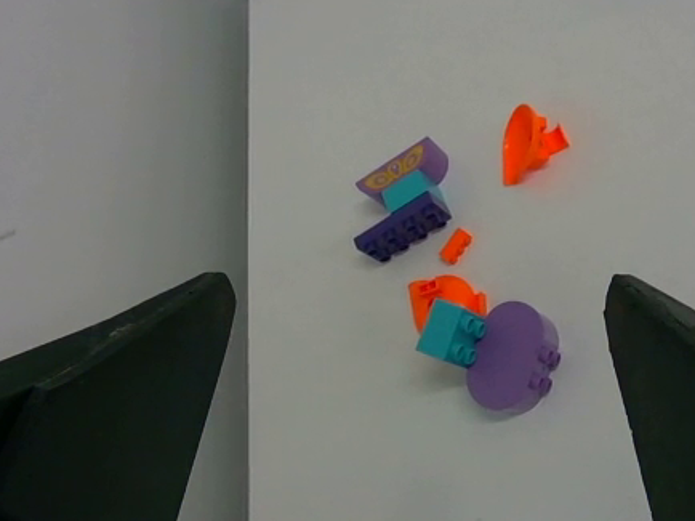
Suppose a robot drags the teal brick @ (x=452, y=334) a little to the left. Relative to the image, is that away from the centre or toward the centre?
=> toward the centre
Scanning the image from left to right, would you reach the small orange lego @ (x=529, y=145) before or after the gripper?
=> after
